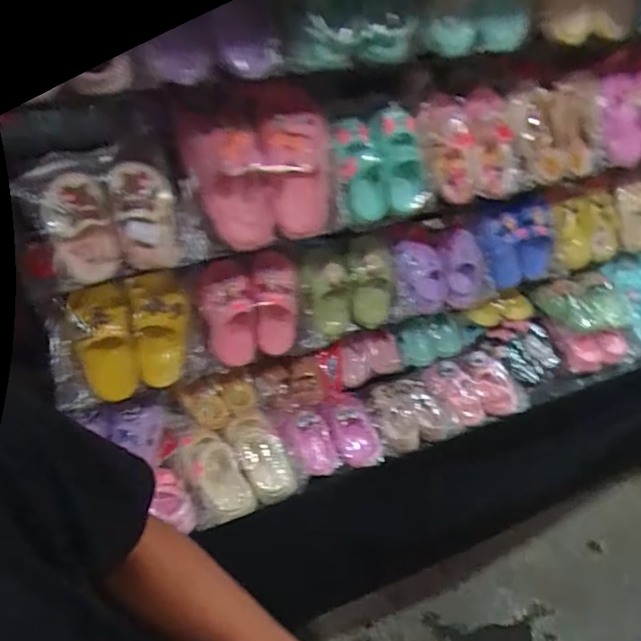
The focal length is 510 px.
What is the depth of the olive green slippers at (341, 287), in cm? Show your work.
Edge pixels: (334, 241), (334, 340)
Physical span ≈ 18.9 cm
Apparent span = 340 - 241 = 99 px
Distance = focal length × physical span / apparent span = 510 × 18.9 / 99 = 97.4 cm
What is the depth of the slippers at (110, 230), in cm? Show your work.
Edge pixels: (46, 227), (175, 200)
Physical span ≈ 18.0 cm
Apparent span = √((175 - 46)² + (227 - 200)²) = 132 px
Distance = focal length × physical span / apparent span = 510 × 18.0 / 132 = 69.5 cm
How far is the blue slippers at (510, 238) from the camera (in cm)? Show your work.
Edge pixels: (514, 202), (514, 287)
Physical span ≈ 17.9 cm
Apparent span = 287 - 202 = 85 px
Distance = focal length × physical span / apparent span = 510 × 17.9 / 85 = 107.4 cm
